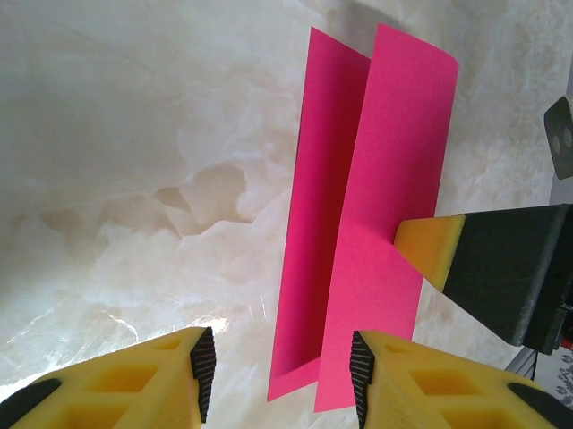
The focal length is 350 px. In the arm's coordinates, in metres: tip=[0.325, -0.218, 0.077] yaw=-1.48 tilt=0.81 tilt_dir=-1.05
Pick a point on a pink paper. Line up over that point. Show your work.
Pink paper: at (337, 71)
Going straight down, the gripper lands at: (174, 286)
Gap right in the picture ≈ 0.091 m
Gap up in the picture ≈ 0.096 m
Picture right, in the arm's axes = (cos(yaw), sin(yaw)) = (cos(-1.48), sin(-1.48)) = (0.091, -0.996)
Picture up, in the arm's axes = (-sin(yaw), cos(yaw)) = (0.996, 0.091)
Move = gap right × picture right + gap up × picture up = 0.091 × (0.091, -0.996) + 0.096 × (0.996, 0.091) = (0.104, -0.082) m
Goal = tip + move = (0.325, -0.218) + (0.104, -0.082) = (0.429, -0.300) m
Length of the move = √(0.104² + (-0.082)²) = 0.132 m
Lined up before moving (within 0.02 m)? 0.132 ≥ 0.02, so no
